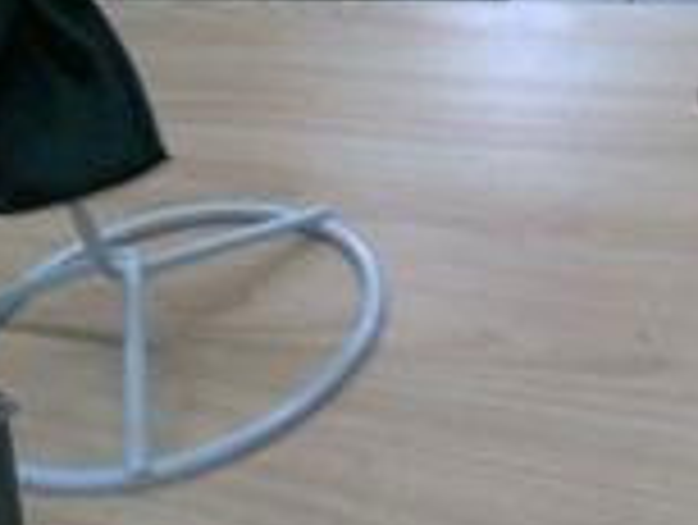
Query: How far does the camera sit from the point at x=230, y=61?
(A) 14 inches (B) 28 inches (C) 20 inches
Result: (C)
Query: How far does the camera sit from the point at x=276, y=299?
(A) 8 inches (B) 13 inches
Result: (B)
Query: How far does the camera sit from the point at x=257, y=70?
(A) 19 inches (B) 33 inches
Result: (A)
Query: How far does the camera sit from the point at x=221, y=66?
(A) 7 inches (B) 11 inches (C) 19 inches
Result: (C)
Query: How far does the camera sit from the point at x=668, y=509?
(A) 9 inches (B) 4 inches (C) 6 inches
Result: (A)
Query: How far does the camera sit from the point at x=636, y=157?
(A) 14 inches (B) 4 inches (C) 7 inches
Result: (A)
